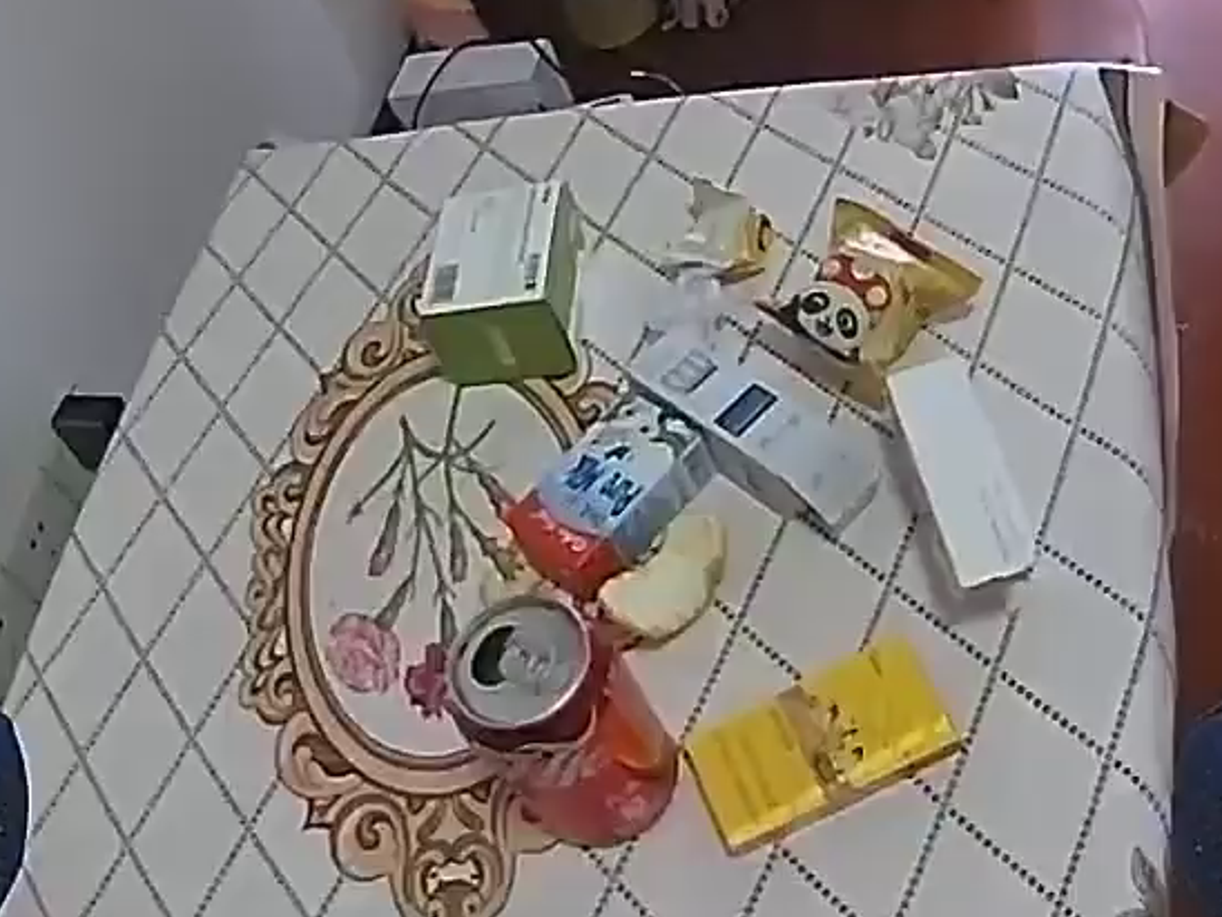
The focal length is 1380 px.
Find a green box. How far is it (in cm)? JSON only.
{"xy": [505, 273], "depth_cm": 67.2}
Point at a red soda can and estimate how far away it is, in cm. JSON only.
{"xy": [565, 719], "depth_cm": 44.8}
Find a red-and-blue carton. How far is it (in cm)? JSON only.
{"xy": [600, 496], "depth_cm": 60.0}
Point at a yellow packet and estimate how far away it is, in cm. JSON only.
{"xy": [823, 737], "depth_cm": 51.4}
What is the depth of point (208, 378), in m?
0.776
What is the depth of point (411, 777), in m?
0.566
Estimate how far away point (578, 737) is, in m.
0.453
